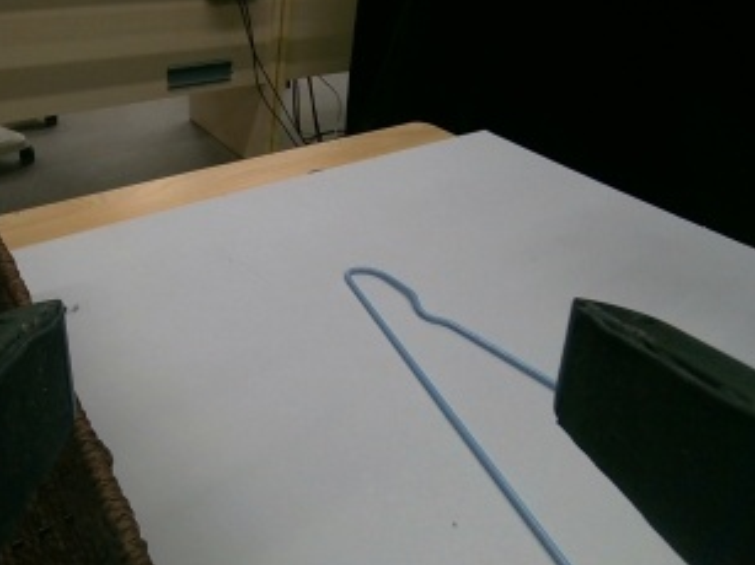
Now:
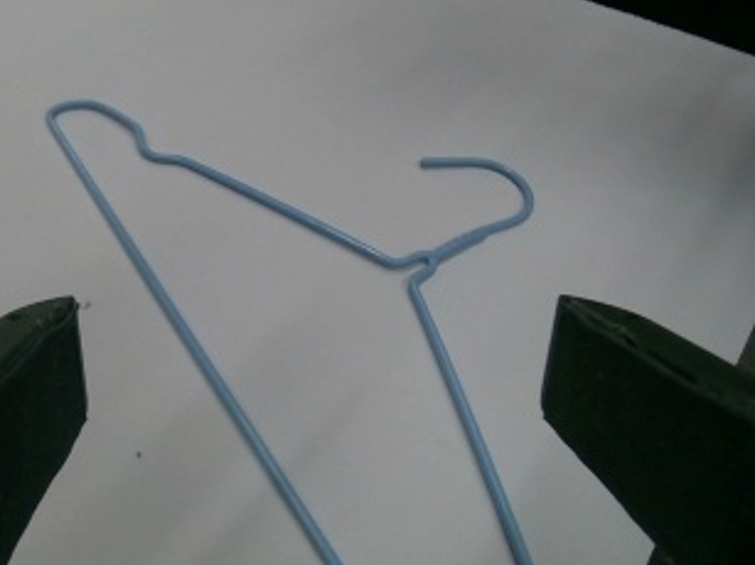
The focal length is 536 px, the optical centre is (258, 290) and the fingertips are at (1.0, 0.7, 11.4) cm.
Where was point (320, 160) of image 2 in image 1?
[551, 339]
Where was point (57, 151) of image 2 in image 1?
[357, 301]
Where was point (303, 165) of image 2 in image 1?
[539, 340]
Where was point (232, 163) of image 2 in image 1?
[485, 330]
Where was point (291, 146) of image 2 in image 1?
[527, 325]
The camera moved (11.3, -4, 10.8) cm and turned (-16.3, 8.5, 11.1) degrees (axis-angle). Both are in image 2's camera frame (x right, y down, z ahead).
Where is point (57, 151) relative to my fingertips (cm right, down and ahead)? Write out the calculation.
In image 1: (357, 301)
Lens distortion: small
With the camera's turn undone = (357, 301) rotated by (16.3, -8.5, -11.1) degrees = (264, 135)
Shift in x = 264 - 57 = 207 px
Pixels from centre = 264 - 258 = 6 px
Depth = (focal length * move right - pixels from centre * move ahead) / shift = (536 * 11.3 - 6 * 10.8) / 207 = (6056.8 - 64.8) / 207 = 5992 / 207 = 28.9 cm
Right of the camera = (x - centre x) * depth / focal length = (57 - 258) * 28.9 / 536 = -10.8 cm
Down from the camera = (y - centre y) * depth / focal length = (151 - 290) * 28.9 / 536 = -7.5 cm
Offset = (right, down, depth) - fingertips = (-10.8, -7.5, 28.9) - (1.0, 0.7, 11.4) = (-11.8, -8.2, 17.5) cm
Between the fingers? no
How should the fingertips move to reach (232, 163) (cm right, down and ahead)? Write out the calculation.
In image 1: (485, 330)
Lens distortion: small
With the camera's turn undone = (485, 330) rotated by (16.3, -8.5, -11.1) degrees = (390, 142)
Shift in x = 390 - 232 = 158 px
Pixels from centre = 390 - 258 = 132 px
Depth = (focal length * move right - pixels from centre * move ahead) / shift = (536 * 11.3 - 132 * 10.8) / 158 = (6056.8 - 1425.6) / 158 = 4631.2 / 158 = 29.3 cm
Right of the camera = (x - centre x) * depth / focal length = (232 - 258) * 29.3 / 536 = -1.4 cm
Down from the camera = (y - centre y) * depth / focal length = (163 - 290) * 29.3 / 536 = -6.9 cm
Offset = (right, down, depth) - fingertips = (-1.4, -6.9, 29.3) - (1.0, 0.7, 11.4) = (-2.4, -7.6, 17.9) cm
Between the fingers? no
